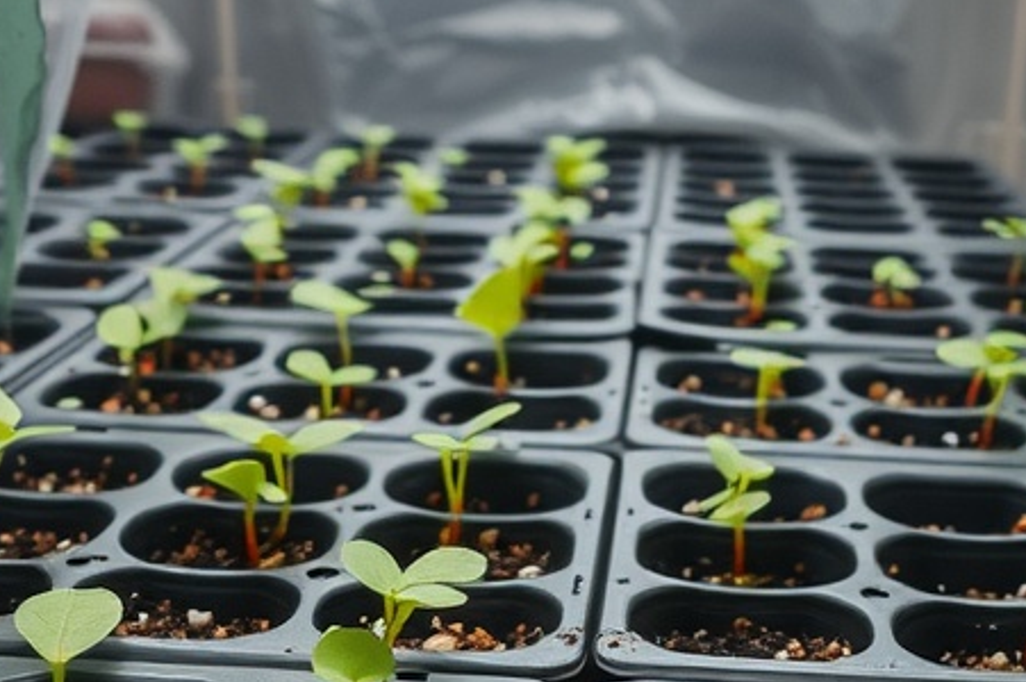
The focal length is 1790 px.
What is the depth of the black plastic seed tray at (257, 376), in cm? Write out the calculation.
Edge pixels: (8, 380), (627, 403)
Actual span ≈ 14.3 cm
Span in pixels = √((627 - 8)² + (403 - 380)²) = 619 px
Distance from the camera = focal length × actual span / span in pixels = 1790 × 14.3 / 619 = 41.4 cm
